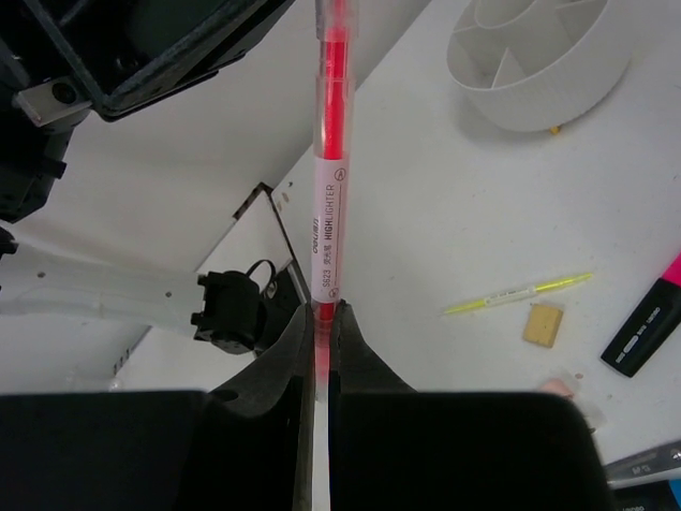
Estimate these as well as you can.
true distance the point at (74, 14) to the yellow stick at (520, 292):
36.5 cm
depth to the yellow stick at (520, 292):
37.7 cm
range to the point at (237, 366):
64.5 cm
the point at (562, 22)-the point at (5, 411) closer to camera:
The point at (5, 411)
